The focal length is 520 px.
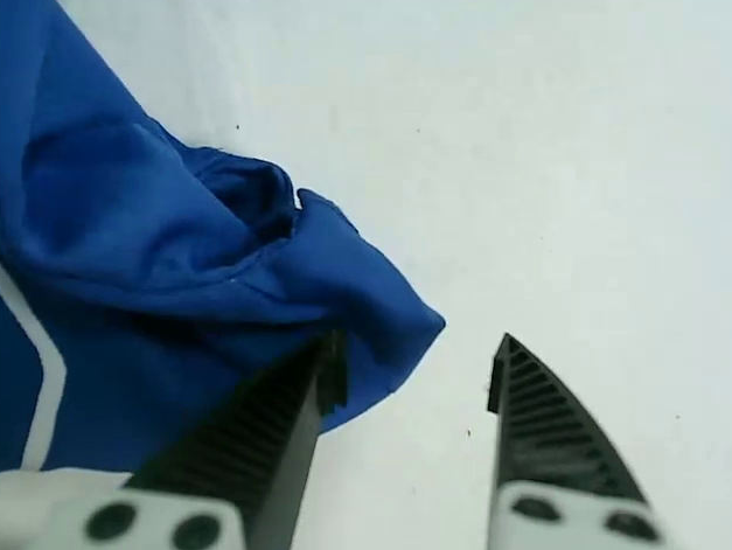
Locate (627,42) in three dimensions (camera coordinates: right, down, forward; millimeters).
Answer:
(95, -84, 190)

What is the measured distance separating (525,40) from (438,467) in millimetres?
151

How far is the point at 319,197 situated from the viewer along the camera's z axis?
161 mm

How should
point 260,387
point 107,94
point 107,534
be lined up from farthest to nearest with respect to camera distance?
point 107,94 > point 260,387 > point 107,534

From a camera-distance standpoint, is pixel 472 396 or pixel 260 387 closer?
pixel 260 387

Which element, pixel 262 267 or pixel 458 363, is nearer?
pixel 262 267

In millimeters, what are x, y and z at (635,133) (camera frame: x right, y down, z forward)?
(100, -52, 194)

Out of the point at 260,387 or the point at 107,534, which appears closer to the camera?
the point at 107,534

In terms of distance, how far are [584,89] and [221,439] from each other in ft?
0.554

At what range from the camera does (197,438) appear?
0.304 ft

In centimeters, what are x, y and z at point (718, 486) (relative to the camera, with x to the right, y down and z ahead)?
(14.8, 8.9, 21.8)

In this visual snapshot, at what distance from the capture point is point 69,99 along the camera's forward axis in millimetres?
136

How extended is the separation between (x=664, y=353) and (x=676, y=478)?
53 mm

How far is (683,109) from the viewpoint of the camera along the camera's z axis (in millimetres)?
198

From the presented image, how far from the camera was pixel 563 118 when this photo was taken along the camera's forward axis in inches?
7.32

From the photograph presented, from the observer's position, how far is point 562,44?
18.3cm

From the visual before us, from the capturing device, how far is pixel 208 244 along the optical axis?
5.61 inches

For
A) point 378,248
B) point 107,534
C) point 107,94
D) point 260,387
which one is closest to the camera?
point 107,534

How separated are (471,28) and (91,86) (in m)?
0.117

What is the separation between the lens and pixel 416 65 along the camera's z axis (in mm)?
171

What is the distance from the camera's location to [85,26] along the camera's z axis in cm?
14.7

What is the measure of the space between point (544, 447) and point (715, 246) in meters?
0.165
